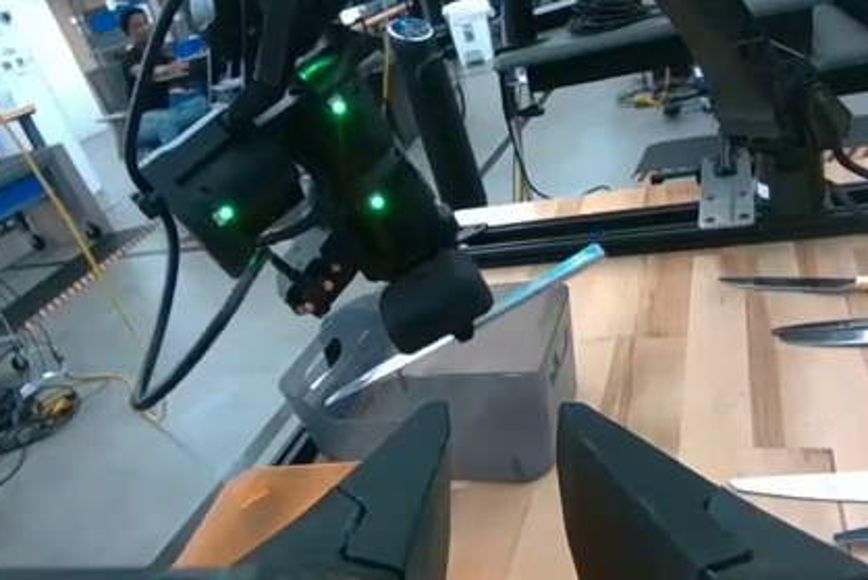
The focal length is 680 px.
For the fingertips to be even with the blade located at (833, 485), the arm must advance 22.6 centimetres.
In the gripper's frame, the blade located at (833, 485) sits relative to its pointing line, up or down, at 16.6 centimetres down.
The approach-axis offset between the TCP and the grey plastic bin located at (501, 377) is 28.0 centimetres.
The lateral correction needed for the blade located at (833, 485) is to the right.
